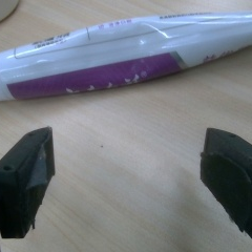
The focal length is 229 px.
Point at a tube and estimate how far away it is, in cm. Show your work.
Pixel: (136, 58)
Edges: (136, 18), (150, 78)
Size in pixels = sqrt((150 - 136)^2 + (78 - 18)^2) = 62 px
True size ≈ 3.6 cm
Distance from the camera = focal length * true size / size in pixels = 229 * 3.6 / 62 = 13.3 cm
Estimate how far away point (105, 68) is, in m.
0.136
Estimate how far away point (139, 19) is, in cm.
13.3
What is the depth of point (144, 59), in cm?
13.4
